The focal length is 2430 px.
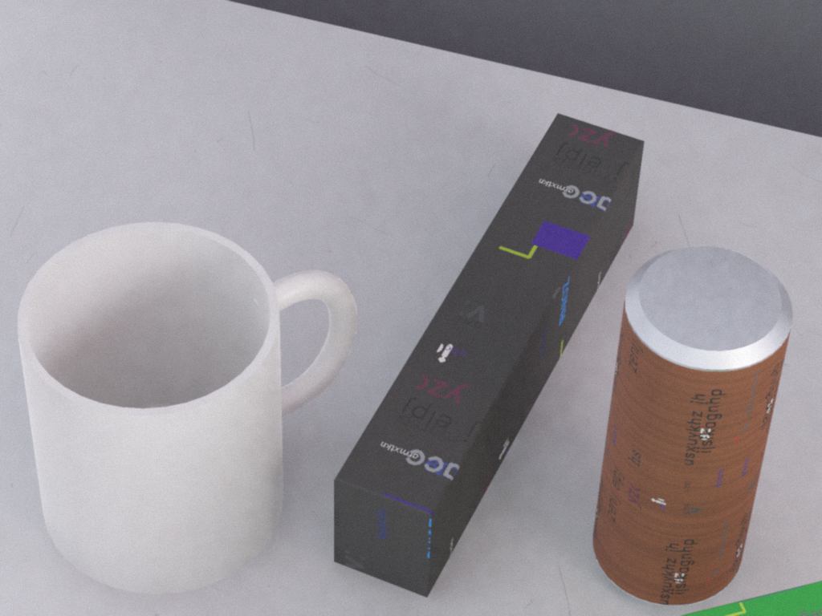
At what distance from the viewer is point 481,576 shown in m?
0.855

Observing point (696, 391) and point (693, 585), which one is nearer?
point (696, 391)

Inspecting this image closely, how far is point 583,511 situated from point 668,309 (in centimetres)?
13.7

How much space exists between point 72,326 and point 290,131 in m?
0.190

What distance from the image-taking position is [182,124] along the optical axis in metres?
1.006

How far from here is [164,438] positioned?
784 millimetres

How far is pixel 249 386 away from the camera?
2.592 ft

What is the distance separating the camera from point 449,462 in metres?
0.828

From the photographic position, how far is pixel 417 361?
85.8 centimetres

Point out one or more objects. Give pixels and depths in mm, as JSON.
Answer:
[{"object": "mug", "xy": [164, 350], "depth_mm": 877}, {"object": "box", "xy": [486, 357], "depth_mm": 860}]

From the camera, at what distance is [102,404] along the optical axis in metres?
0.777

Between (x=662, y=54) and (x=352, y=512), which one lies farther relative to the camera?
(x=662, y=54)

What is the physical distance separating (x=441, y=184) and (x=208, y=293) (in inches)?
6.56

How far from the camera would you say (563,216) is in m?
0.909

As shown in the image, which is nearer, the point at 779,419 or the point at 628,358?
the point at 628,358

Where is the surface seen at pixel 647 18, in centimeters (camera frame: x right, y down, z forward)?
(10.2, -12.6, 105.2)

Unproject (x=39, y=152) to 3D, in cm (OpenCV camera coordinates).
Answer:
(-15.2, -6.3, 99.3)

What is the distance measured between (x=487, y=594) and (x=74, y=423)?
0.162 metres
